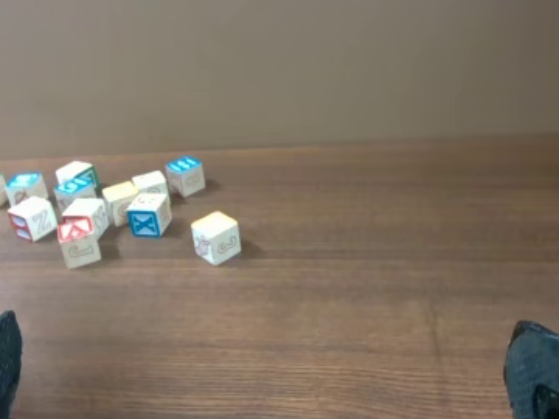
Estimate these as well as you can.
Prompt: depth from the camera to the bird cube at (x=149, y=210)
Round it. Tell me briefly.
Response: 46 centimetres or so.

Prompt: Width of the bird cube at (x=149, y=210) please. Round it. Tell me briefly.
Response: Probably around 4 centimetres.

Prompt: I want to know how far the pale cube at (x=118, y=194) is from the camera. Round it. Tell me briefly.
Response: Roughly 49 centimetres from the viewpoint.

